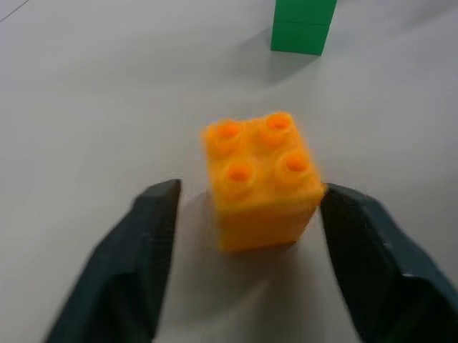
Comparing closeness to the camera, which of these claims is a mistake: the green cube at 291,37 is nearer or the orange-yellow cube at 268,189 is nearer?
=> The green cube is nearer
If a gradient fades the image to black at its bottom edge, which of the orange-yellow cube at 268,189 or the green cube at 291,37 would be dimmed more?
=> The orange-yellow cube
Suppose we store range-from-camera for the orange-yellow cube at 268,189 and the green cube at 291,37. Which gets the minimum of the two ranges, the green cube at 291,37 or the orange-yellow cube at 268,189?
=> The orange-yellow cube
